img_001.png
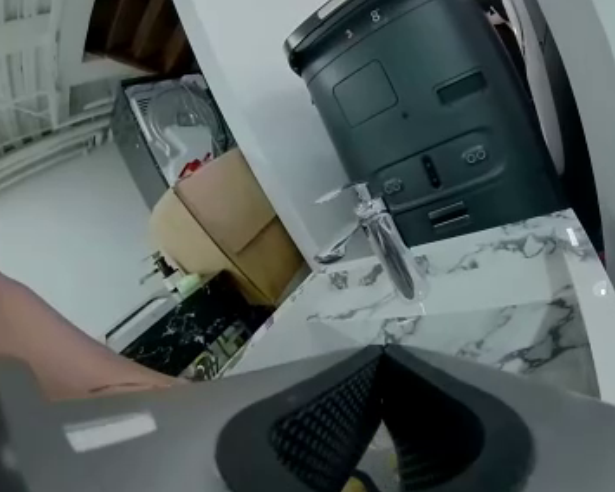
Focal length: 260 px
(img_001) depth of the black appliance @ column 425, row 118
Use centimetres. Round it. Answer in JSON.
{"value_cm": 52}

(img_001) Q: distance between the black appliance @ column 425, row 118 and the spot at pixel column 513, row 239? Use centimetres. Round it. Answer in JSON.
{"value_cm": 40}

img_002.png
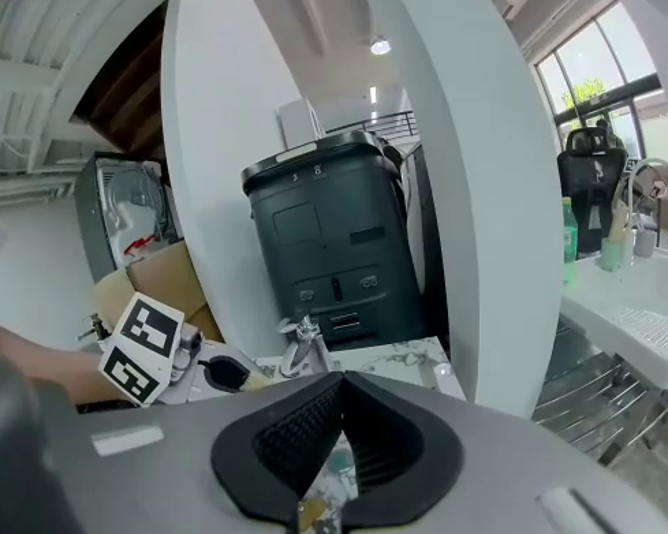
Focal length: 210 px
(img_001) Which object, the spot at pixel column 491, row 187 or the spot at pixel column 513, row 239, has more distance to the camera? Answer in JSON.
{"value": "spot at pixel column 491, row 187"}

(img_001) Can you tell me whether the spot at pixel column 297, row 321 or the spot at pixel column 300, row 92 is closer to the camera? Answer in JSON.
{"value": "spot at pixel column 297, row 321"}

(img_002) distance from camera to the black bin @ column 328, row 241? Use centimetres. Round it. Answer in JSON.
{"value_cm": 68}

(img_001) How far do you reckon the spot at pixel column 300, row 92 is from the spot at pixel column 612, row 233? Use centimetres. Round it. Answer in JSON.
{"value_cm": 104}

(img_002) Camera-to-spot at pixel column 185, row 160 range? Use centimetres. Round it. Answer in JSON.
{"value_cm": 63}

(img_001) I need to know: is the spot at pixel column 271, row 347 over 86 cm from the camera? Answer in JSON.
{"value": false}

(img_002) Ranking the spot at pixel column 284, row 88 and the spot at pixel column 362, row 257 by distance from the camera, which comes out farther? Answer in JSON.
{"value": "spot at pixel column 284, row 88"}

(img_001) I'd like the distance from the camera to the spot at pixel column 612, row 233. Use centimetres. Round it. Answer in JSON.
{"value_cm": 27}

